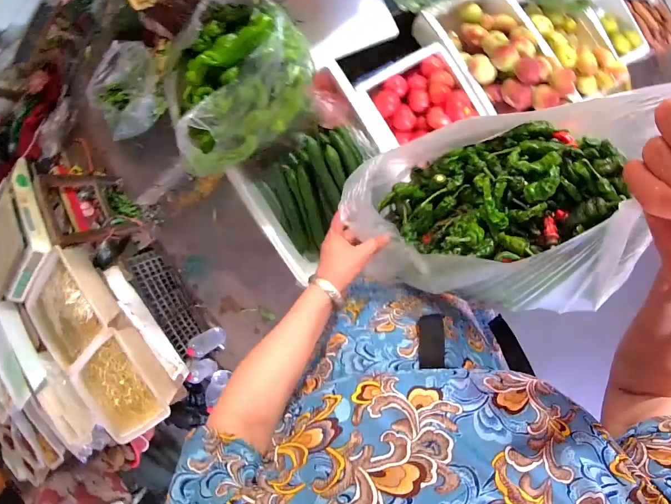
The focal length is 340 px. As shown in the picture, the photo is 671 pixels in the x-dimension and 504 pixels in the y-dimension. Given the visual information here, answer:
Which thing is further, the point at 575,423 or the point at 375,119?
the point at 375,119

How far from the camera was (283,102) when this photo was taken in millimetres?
727

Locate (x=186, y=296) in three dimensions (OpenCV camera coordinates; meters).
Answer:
(-0.619, 0.177, 1.309)

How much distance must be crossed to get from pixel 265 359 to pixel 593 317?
1.249 meters

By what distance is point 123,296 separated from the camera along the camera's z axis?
36.98 inches

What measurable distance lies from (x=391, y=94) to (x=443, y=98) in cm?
14.6

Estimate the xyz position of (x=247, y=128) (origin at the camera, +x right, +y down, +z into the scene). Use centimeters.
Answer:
(-21.1, -28.2, 74.3)

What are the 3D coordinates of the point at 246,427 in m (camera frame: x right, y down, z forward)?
(-0.103, 0.187, 0.330)

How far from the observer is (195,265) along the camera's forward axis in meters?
1.338

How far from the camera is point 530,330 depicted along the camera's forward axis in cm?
108.0

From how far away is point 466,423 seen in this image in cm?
20.0

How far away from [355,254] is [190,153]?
0.501m

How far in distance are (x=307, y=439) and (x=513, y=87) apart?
0.948m

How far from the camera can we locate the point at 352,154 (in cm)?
87.1

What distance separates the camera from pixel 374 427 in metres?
0.205

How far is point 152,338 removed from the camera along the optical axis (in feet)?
3.039

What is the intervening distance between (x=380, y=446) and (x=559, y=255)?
0.209 m

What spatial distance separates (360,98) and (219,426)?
2.633 feet

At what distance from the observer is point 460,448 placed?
0.582 ft
